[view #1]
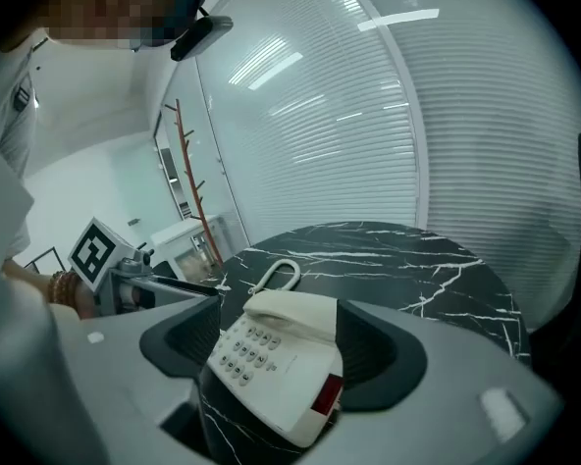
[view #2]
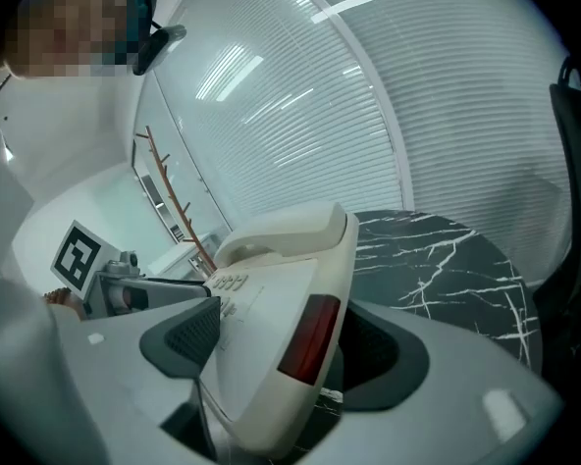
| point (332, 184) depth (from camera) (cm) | 57.3 |
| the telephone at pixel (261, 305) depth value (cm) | 8.0 |
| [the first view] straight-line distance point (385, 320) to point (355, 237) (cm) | 46.3 |
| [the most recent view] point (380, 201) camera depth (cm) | 51.6 |
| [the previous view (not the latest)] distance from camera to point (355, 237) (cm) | 48.0 |
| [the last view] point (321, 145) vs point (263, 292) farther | point (321, 145) |
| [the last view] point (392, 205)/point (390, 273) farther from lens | point (392, 205) |
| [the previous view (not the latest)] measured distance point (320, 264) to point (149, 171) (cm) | 329.9 |
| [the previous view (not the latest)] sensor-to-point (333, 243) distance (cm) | 49.1 |
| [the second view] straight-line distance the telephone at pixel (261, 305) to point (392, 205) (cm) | 59.4 |
